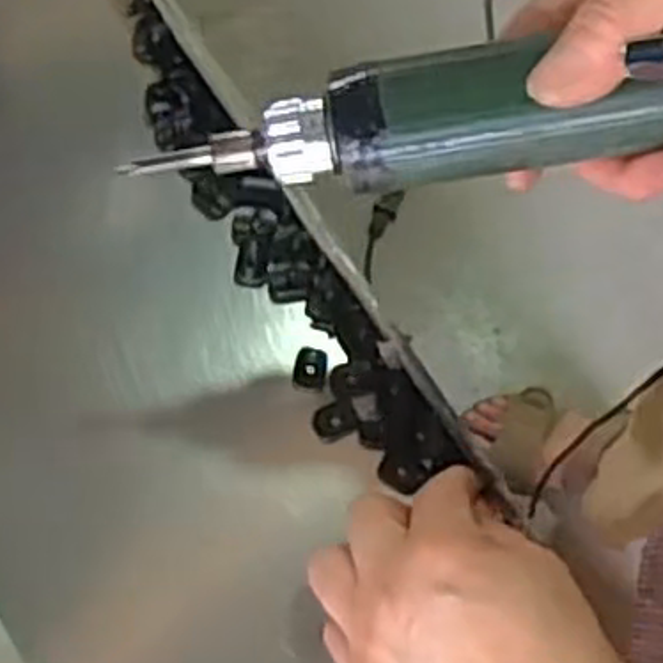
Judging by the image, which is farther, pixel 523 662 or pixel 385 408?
pixel 385 408

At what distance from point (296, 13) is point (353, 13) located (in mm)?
78

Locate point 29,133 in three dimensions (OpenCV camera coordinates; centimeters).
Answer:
(-28.1, -18.3, 106.2)

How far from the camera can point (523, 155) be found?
35.2 cm

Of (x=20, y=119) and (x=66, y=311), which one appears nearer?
(x=20, y=119)

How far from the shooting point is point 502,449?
1222 mm

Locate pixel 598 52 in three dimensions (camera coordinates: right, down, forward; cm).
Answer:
(7.4, -7.7, 32.0)

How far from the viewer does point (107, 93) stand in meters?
1.07

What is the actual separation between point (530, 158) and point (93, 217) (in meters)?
0.85

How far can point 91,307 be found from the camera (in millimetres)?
1185

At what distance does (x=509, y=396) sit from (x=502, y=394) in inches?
0.72

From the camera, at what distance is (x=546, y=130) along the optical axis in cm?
34.7

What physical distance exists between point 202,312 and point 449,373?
281mm

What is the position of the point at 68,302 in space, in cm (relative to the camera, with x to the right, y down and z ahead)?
(-27.2, -3.0, 117.5)

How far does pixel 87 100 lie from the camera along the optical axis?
1.07 meters

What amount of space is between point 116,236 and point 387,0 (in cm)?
57.9

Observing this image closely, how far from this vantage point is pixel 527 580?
1.267 ft

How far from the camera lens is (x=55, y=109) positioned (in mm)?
1061

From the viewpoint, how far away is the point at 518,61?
1.133 ft

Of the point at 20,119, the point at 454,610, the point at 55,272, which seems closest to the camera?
the point at 454,610

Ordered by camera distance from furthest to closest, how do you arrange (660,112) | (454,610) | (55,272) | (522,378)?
1. (522,378)
2. (55,272)
3. (454,610)
4. (660,112)

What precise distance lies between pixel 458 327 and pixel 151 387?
1.120 ft

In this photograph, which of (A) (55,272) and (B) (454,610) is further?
(A) (55,272)
